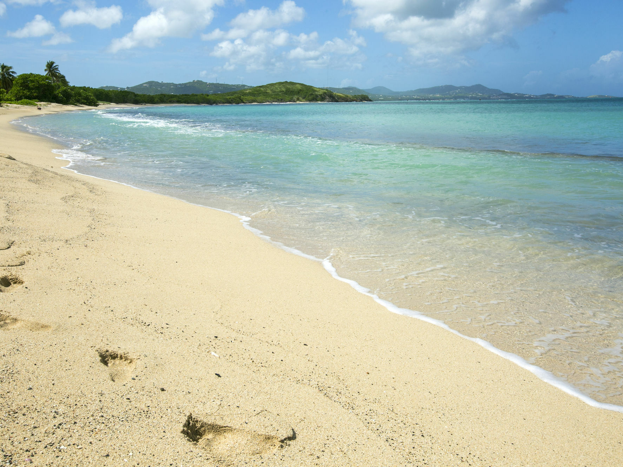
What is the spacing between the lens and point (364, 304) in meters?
3.86

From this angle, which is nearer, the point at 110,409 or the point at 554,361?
the point at 110,409

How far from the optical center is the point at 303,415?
7.21 ft

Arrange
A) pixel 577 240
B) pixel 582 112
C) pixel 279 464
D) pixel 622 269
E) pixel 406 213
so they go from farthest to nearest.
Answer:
pixel 582 112
pixel 406 213
pixel 577 240
pixel 622 269
pixel 279 464

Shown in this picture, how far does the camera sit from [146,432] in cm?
187

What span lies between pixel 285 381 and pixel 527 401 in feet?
5.43

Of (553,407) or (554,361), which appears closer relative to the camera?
(553,407)

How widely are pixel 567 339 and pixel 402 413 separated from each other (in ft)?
6.83

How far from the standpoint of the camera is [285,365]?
8.80 ft

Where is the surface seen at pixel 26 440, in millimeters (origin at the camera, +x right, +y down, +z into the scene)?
(-1278, 928, 1684)

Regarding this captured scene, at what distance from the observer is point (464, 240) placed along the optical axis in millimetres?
5920

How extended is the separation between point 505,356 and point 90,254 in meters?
4.13

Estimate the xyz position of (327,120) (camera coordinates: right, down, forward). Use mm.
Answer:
(1633, -11837, 40140)

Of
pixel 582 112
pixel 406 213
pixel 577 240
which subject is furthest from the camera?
pixel 582 112

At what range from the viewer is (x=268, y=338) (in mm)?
3007

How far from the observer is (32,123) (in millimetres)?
28878

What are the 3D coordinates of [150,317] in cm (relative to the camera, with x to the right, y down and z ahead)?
(-128, 67, 302)

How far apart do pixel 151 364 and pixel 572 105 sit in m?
98.4

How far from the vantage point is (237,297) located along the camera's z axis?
365 centimetres

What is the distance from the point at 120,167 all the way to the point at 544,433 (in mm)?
12563

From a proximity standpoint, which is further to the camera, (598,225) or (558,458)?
(598,225)

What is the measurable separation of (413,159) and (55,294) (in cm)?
1273

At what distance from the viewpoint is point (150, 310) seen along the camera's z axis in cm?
312
